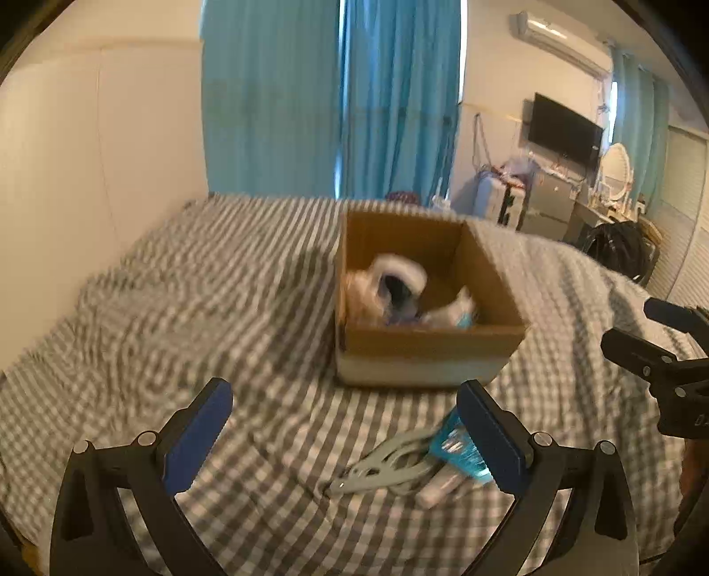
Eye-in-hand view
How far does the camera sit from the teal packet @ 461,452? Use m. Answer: 0.206 m.
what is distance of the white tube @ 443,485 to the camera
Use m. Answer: 0.187 m.
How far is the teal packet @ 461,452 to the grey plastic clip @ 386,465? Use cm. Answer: 7.1 cm.
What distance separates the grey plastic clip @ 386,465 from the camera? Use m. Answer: 0.218 m.
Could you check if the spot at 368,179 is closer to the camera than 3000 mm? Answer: Yes.
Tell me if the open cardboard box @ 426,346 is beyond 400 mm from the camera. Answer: No.
